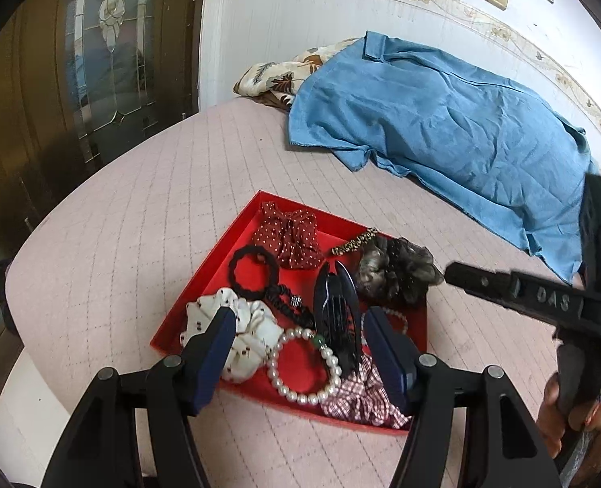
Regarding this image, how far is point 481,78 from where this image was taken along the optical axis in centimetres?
48.7

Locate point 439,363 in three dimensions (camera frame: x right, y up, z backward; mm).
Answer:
(48, -41, -68)

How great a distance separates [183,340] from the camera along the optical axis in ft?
0.533

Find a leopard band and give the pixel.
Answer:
(355, 241)

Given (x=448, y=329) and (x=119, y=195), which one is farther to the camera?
(x=119, y=195)

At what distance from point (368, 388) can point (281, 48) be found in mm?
1034

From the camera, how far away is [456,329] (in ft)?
0.866

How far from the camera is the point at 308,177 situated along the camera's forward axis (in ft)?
1.416

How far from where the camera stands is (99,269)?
0.228 metres

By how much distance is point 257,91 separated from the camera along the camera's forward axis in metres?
0.623

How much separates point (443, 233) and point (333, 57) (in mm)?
569

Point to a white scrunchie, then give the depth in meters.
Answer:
(246, 335), 0.184 meters

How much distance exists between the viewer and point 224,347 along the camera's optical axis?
9.7 centimetres

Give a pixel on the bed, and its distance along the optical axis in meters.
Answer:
[142, 218], 0.299 meters

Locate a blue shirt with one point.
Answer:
[443, 118]

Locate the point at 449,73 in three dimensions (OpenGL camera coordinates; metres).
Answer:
(0.446, 0.514, -0.507)

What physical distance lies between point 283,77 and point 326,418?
2.365 feet

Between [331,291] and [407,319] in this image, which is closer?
[331,291]

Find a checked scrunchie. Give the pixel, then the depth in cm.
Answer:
[359,399], 16.9 cm

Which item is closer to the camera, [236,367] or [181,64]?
[236,367]

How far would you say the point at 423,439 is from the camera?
0.133ft

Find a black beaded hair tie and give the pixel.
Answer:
(251, 267)

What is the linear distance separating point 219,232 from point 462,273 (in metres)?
0.272
